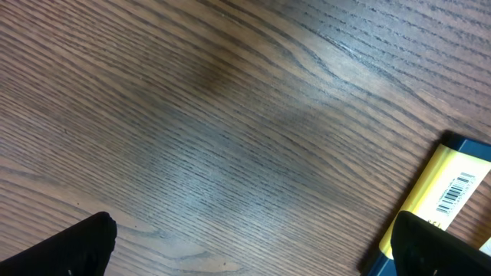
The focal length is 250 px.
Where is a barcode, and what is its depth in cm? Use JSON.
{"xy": [456, 191], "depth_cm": 13.4}
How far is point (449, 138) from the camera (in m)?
0.137
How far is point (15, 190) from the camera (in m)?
0.183
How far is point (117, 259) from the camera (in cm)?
19.7
